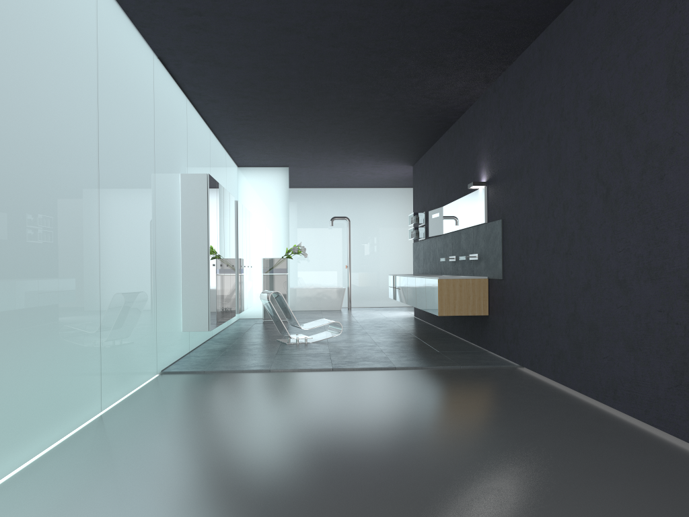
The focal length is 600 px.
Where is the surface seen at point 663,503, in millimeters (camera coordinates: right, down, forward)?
(1651, 1203, 3091)

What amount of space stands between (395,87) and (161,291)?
4.28m

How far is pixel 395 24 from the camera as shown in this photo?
6.29 meters

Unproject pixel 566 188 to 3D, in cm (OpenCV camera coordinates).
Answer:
(222, -83, 595)

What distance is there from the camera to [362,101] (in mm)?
9154

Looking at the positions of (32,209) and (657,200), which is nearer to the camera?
(32,209)

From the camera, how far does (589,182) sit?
546cm

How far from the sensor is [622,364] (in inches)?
193

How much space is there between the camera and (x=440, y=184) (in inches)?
466

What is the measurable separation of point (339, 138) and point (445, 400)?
7.32 m

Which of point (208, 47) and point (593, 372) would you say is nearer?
point (593, 372)

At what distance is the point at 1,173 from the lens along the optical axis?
3548 mm

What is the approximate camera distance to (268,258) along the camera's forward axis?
14072mm

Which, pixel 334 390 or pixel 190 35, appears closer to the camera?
pixel 334 390

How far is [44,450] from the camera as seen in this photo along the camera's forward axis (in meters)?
4.11

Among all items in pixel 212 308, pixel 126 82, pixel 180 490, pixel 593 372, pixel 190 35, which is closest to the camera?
pixel 180 490

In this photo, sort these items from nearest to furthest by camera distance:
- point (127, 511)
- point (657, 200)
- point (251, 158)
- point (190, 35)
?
point (127, 511) → point (657, 200) → point (190, 35) → point (251, 158)

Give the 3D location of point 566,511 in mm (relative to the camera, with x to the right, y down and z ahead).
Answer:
(1118, 1209, 3009)

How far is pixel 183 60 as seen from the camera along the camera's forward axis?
24.0ft

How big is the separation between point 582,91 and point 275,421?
4.09 meters

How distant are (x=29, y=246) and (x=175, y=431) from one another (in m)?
1.72

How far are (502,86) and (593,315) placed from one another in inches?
150

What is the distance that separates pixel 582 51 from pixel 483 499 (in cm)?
433
